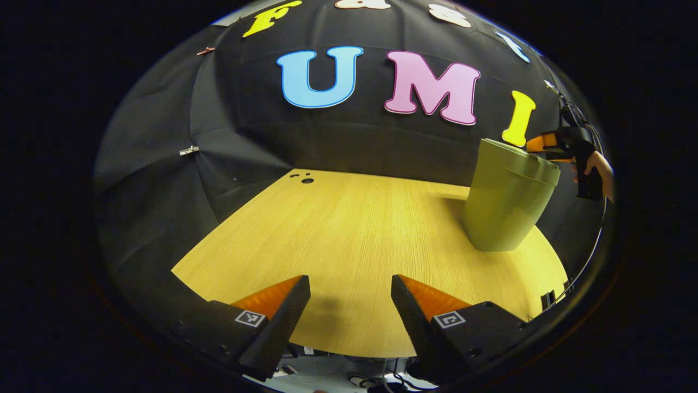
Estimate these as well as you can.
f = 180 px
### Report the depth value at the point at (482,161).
The point at (482,161) sits about 34.8 cm away.

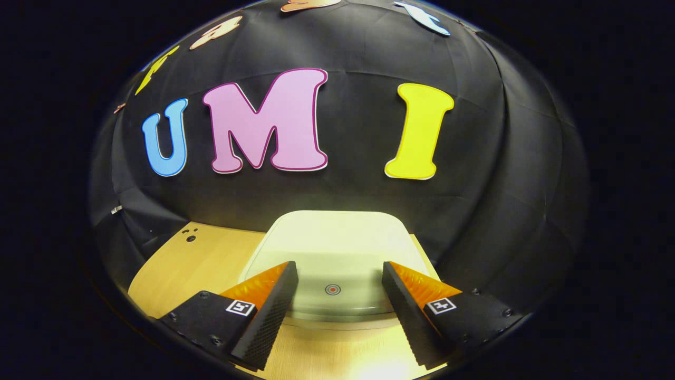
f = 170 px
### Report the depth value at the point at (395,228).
The point at (395,228) sits about 25.1 cm away.

